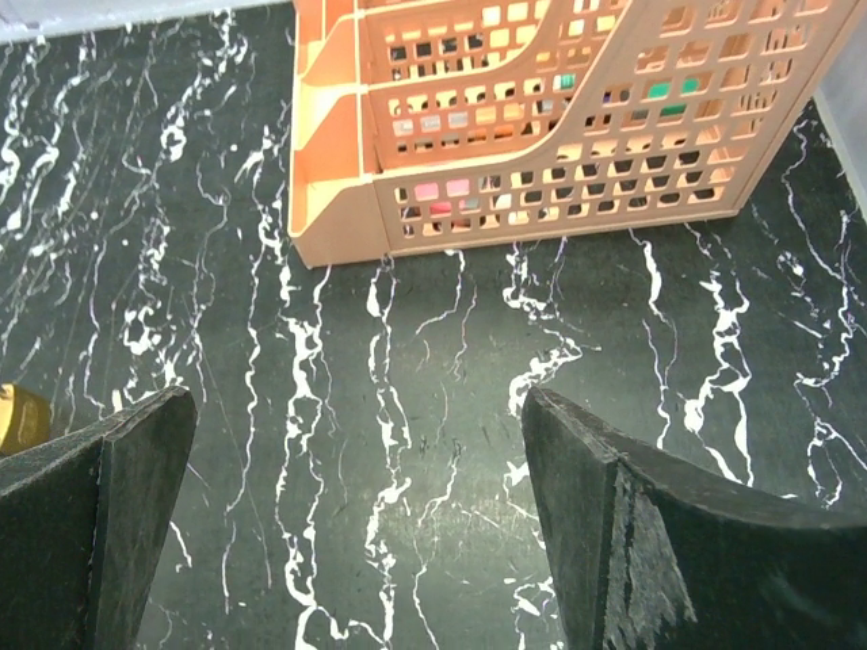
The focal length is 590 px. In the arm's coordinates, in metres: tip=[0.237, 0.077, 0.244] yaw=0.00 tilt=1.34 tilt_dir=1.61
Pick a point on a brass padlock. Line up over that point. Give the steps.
Brass padlock: pixel (15, 432)
Spot straight below the gripper: (437, 528)
Error right in the image ≈ -0.282 m
Error up in the image ≈ 0.067 m
Image right, in the arm's axes = (cos(yaw), sin(yaw)) = (cos(0.00), sin(0.00)) = (1.000, 0.000)
Image up, in the arm's axes = (-sin(yaw), cos(yaw)) = (0.000, 1.000)
Move = error right × image right + error up × image up = -0.282 × (1.000, 0.000) + 0.067 × (0.000, 1.000) = (-0.282, 0.067) m
Goal = tip + move = (0.237, 0.077) + (-0.282, 0.067) = (-0.045, 0.144) m
Distance to move = √((-0.282)² + 0.067²) = 0.290 m
Lined up to begin with (within 0.02 m)? 0.290 ≥ 0.02, so no
